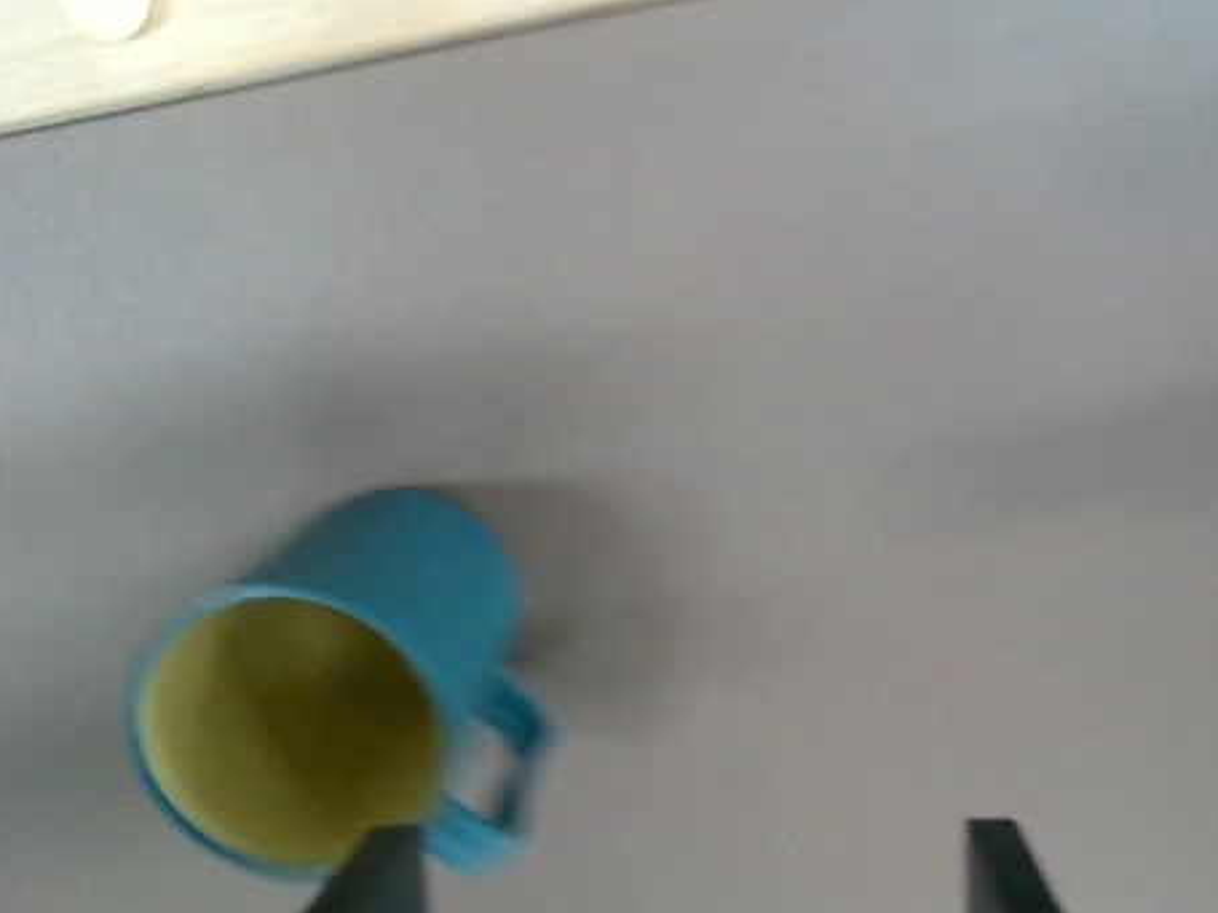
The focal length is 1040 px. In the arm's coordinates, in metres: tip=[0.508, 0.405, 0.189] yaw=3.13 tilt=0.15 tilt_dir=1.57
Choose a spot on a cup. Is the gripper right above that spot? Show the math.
Cup: pixel (311, 708)
Where the gripper would land: (726, 506)
Gap right in the picture ≈ -0.123 m
Gap up in the picture ≈ -0.045 m
Picture right, in the arm's axes = (cos(yaw), sin(yaw)) = (cos(3.13), sin(3.13)) = (-1.000, 0.012)
Picture up, in the arm's axes = (-sin(yaw), cos(yaw)) = (-0.012, -1.000)
Move = gap right × picture right + gap up × picture up = -0.123 × (-1.000, 0.012) + (-0.045) × (-0.012, -1.000) = (0.124, 0.044) m
Target = tip + move = (0.508, 0.405) + (0.124, 0.044) = (0.632, 0.449) m
Length of the move = √(0.124² + 0.044²) = 0.132 m
Lined up (within 0.02 m)? 0.132 ≥ 0.02, so no
